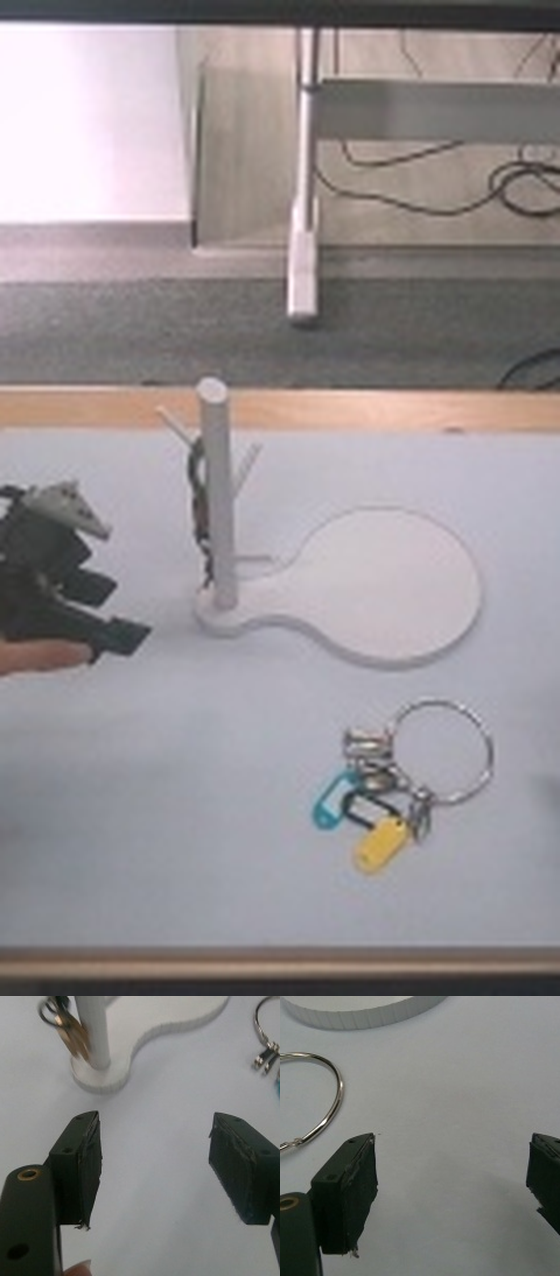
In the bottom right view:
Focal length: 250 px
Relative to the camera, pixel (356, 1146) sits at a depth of 8.3 centimetres.
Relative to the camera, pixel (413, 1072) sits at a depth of 16.8 centimetres.
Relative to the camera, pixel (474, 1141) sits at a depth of 13.6 centimetres.
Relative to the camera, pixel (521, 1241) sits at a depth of 10.8 centimetres.
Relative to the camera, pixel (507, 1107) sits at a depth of 14.5 centimetres.
